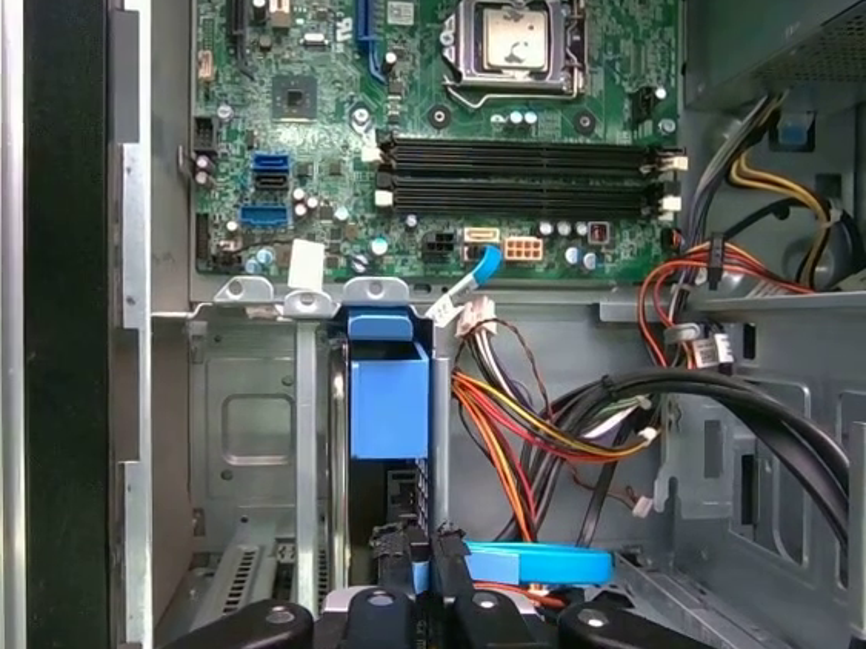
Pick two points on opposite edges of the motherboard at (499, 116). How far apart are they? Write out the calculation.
True span ≈ 24.8 cm
Edges: (194, 116), (677, 116)
Span in pixels = 677 − 194 = 483 px
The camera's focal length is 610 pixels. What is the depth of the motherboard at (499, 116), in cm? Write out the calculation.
Distance from the camera = focal length × true span ÷ span in pixels = 610 × 24.8 ÷ 483 = 31.3 cm
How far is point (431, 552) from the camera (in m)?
0.150
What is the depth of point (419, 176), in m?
0.303
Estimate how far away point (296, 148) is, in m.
0.302
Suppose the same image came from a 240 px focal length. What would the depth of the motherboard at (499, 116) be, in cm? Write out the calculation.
Distance from the camera = focal length × true span ÷ span in pixels = 240 × 24.8 ÷ 483 = 12.3 cm
